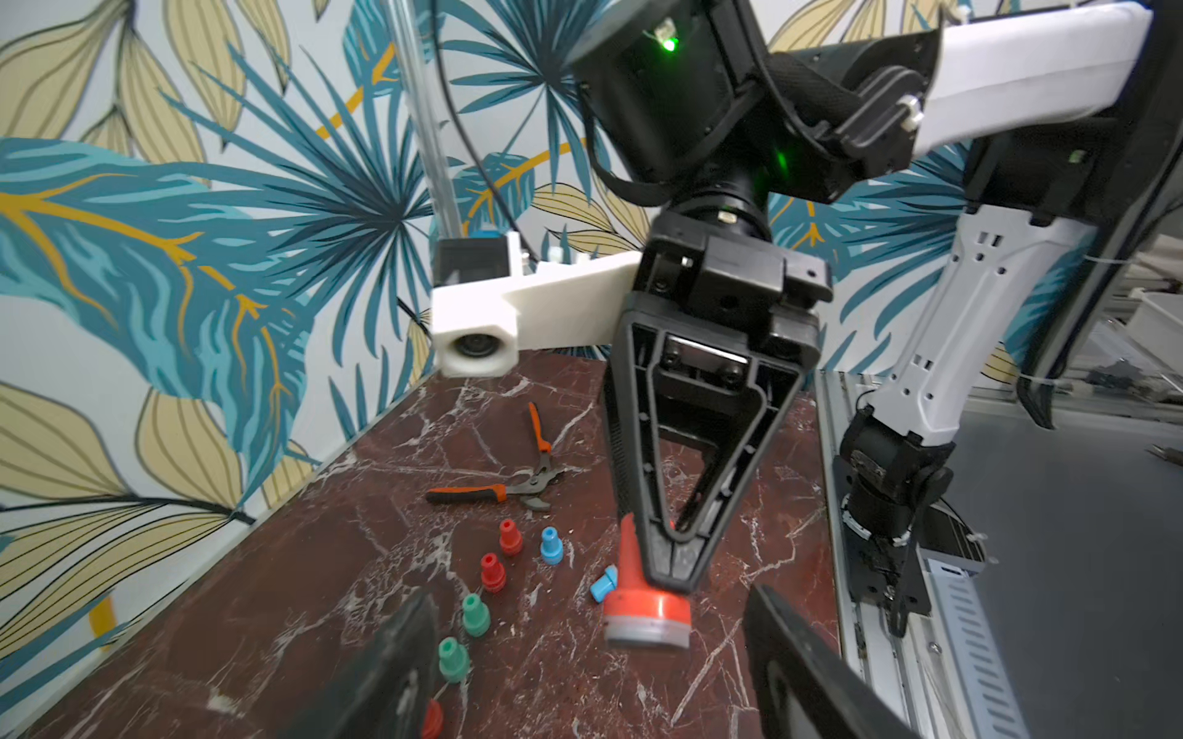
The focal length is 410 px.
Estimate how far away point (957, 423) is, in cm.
39.2
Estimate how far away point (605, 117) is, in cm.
17.8
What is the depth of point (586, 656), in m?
0.407
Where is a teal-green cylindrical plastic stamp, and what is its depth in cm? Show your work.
Location: (453, 655)
Endpoints: (452, 637), (456, 682)
Apparent size = √((456 - 452)² + (682 - 637)²) = 45 px
True size ≈ 4.1 cm
Depth = focal length · true size / apparent size = 410 · 4.1 / 45 = 37.4 cm
